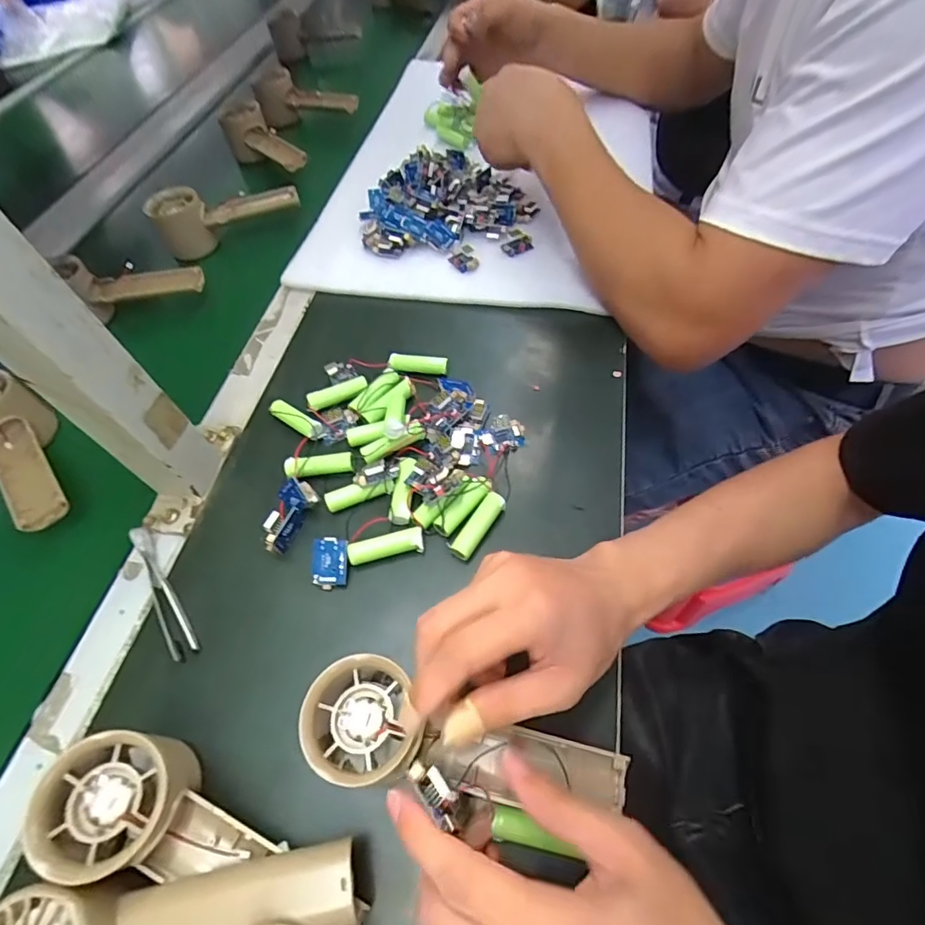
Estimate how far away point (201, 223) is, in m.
0.542
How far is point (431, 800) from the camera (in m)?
0.211
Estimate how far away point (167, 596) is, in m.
0.329
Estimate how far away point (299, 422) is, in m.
0.397
